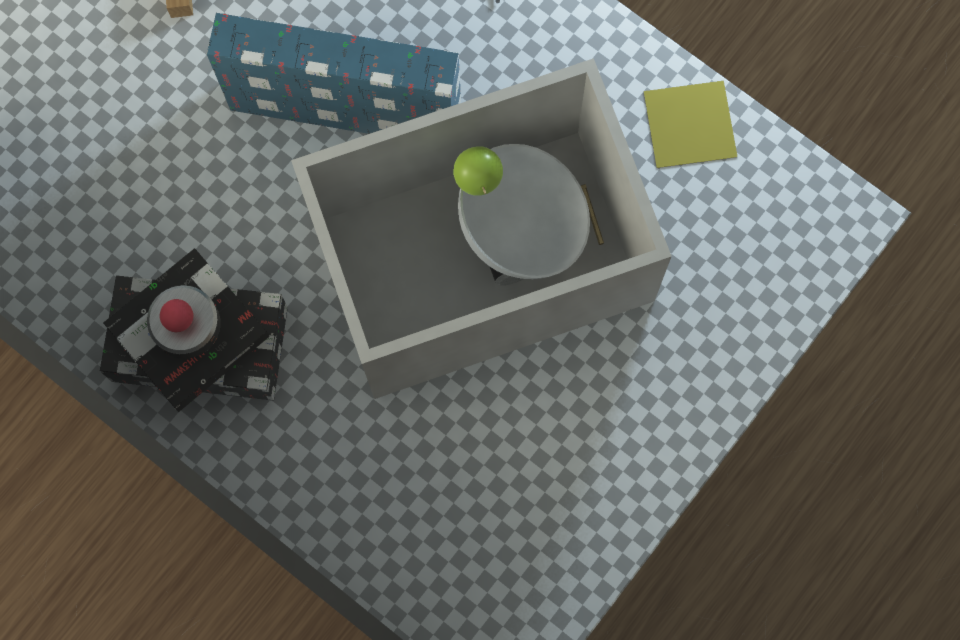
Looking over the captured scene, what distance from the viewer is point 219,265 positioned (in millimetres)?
2246

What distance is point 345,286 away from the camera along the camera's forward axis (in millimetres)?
2011

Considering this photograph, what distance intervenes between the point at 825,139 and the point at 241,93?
44.98 inches

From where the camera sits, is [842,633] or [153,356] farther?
[842,633]

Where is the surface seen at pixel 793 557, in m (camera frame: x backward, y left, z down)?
(-2.777, -0.501, 0.380)

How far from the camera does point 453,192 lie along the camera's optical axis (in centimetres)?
226.3

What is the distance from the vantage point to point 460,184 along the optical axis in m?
2.080

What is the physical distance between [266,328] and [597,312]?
0.413 metres

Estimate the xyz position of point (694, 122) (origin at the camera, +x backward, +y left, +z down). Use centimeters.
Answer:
(-228.3, -28.2, -26.0)

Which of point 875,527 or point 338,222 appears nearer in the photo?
point 338,222

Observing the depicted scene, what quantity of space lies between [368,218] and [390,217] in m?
0.029

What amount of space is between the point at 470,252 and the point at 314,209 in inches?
11.10

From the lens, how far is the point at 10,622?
2762mm

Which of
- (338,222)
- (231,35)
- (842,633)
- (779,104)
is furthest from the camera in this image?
(779,104)

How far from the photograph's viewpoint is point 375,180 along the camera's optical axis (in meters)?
2.179

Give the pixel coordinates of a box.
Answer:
(203, 367)

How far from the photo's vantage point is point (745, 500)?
279.8 centimetres

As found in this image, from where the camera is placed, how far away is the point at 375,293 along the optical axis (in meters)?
2.233

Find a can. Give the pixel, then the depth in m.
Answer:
(194, 333), 2.086 m
